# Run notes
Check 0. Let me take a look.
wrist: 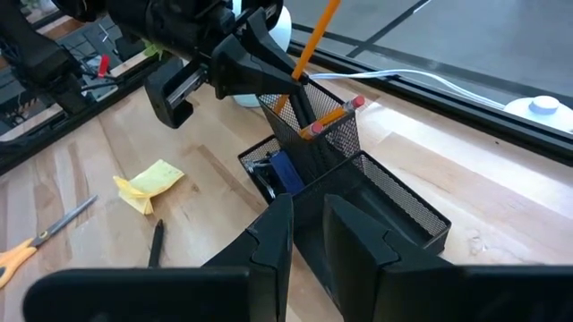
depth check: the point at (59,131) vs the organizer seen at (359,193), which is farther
The point at (59,131)
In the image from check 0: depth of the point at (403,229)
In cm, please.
26.7 cm
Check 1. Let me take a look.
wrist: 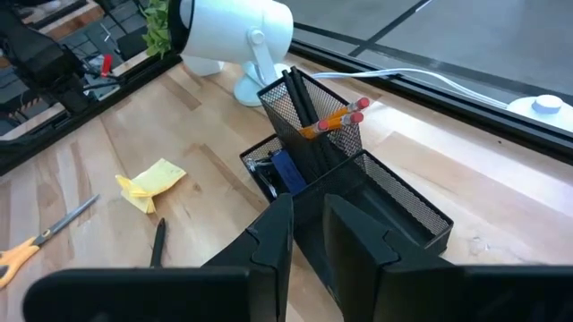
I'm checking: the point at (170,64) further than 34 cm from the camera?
Yes
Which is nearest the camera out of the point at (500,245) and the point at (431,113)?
The point at (500,245)
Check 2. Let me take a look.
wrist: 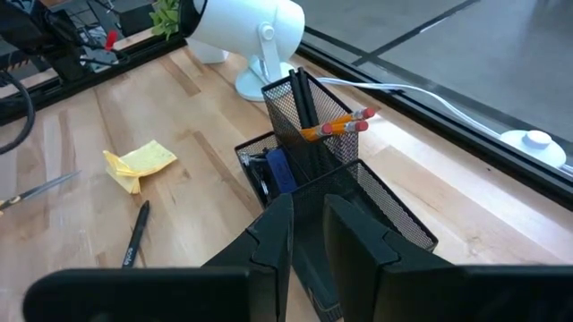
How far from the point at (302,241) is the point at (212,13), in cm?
27.4 cm
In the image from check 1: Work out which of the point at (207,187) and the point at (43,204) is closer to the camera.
The point at (207,187)
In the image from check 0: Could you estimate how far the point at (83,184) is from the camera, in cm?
45.9 cm
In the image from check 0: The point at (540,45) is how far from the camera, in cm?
155.1 cm
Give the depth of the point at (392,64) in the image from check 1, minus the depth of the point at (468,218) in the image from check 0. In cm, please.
153.1 cm
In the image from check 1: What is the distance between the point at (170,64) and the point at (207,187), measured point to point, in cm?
40.0 cm
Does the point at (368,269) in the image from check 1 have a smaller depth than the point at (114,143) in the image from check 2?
Yes
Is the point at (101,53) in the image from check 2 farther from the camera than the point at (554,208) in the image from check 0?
Yes
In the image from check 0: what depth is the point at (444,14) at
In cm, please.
198.2 cm
